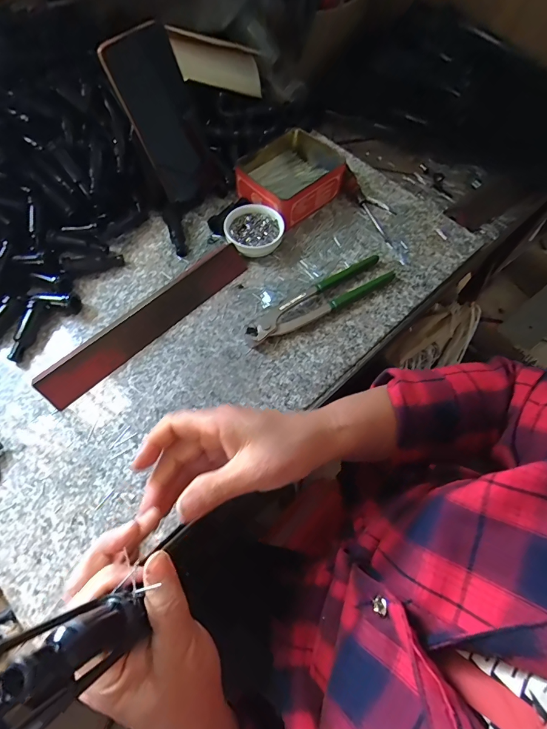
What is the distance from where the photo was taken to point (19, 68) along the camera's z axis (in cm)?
40.2

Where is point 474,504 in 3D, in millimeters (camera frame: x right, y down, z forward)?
(125, 88, 223)

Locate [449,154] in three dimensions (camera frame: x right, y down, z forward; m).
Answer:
(0.310, -0.369, 0.630)

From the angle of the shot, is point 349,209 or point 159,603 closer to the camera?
point 159,603

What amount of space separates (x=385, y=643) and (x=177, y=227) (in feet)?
1.510

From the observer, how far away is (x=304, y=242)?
47.0 cm

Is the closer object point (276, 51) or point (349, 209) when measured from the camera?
point (349, 209)

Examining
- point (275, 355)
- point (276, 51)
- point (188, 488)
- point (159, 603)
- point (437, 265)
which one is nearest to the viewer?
point (159, 603)

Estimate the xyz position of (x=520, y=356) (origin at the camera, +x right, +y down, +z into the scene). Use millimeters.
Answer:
(856, -28, 1244)

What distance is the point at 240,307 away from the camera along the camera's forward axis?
42.3cm

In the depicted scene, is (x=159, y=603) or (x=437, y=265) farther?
(x=437, y=265)

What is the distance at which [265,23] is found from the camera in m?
0.596

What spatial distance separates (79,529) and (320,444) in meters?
0.229

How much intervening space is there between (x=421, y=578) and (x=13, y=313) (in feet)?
1.536

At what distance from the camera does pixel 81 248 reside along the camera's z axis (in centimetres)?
44.7

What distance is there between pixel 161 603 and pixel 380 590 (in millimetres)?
141

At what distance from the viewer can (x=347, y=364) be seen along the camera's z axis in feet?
1.291

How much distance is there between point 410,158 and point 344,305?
1.154ft

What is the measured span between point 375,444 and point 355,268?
245 millimetres

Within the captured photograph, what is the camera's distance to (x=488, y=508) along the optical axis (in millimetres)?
219

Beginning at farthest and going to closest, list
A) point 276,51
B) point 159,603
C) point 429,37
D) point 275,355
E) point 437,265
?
1. point 276,51
2. point 429,37
3. point 437,265
4. point 275,355
5. point 159,603

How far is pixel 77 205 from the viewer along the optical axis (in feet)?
1.429

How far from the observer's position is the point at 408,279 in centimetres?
45.3
